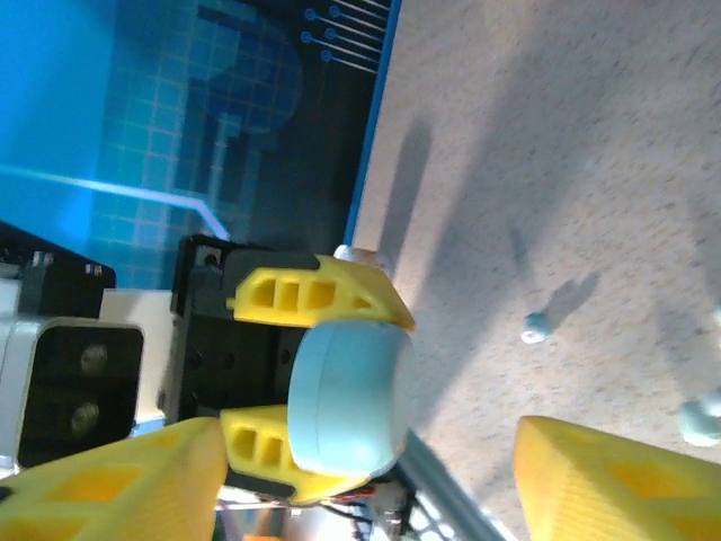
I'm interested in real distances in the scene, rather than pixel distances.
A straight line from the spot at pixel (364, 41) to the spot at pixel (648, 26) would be 57.5 cm long.
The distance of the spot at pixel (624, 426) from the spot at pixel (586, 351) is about 5.2 cm.
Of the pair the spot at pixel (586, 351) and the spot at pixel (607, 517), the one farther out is the spot at pixel (586, 351).
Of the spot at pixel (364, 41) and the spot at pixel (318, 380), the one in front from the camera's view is the spot at pixel (318, 380).
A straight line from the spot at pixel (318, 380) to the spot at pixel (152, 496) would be 5.6 cm long.
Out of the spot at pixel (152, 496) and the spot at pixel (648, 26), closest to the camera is the spot at pixel (152, 496).
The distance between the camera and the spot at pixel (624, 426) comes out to 26.1 cm.
